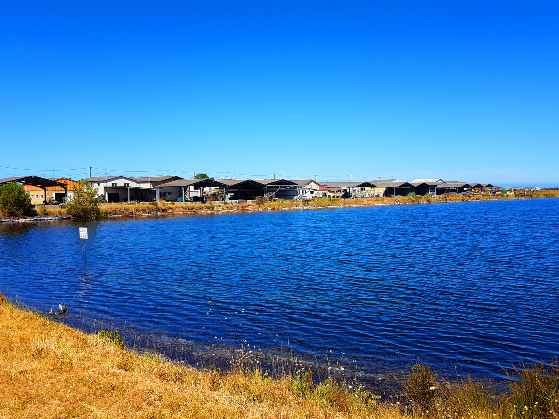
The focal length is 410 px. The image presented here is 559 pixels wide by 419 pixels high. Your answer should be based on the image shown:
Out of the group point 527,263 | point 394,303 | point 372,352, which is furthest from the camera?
point 527,263

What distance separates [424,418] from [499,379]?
11.3 ft

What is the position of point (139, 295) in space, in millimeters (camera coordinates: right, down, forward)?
(-5924, 3679, 17398)

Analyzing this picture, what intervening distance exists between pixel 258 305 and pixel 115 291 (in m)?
7.03

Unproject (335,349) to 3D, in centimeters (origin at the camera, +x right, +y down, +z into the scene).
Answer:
(153, 386, 1119)

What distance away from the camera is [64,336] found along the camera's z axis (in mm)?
9974

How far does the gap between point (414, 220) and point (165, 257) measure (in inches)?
1513

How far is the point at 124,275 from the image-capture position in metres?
21.9

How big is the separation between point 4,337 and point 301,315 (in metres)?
8.59

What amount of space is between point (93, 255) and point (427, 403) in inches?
1049

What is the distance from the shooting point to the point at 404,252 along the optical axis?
27738 mm

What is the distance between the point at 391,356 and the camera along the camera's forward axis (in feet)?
34.7

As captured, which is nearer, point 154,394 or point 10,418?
point 10,418

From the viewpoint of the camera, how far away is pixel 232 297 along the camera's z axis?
1701 centimetres

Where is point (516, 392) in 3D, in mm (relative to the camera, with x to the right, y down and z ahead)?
(4276, 3305, 7290)

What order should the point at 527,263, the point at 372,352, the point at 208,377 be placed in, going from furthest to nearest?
the point at 527,263 → the point at 372,352 → the point at 208,377

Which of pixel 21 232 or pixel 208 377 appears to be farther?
pixel 21 232

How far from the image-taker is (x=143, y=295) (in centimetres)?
1744

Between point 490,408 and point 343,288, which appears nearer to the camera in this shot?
point 490,408

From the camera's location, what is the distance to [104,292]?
18143 millimetres

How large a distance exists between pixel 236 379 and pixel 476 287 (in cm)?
1348

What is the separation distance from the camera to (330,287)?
60.2 feet

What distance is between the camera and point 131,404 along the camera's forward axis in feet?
21.2
